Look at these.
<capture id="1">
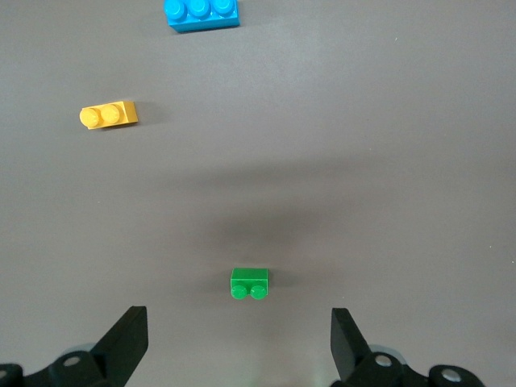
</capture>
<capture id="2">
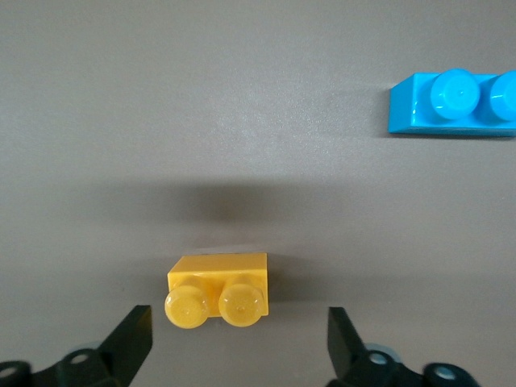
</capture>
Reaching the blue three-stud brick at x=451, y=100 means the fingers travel 11.1 centimetres right, 11.3 centimetres up and 1.0 centimetres forward.
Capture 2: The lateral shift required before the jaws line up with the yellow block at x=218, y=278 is 1.6 centimetres left.
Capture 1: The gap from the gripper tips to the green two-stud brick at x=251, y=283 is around 36.0 centimetres.
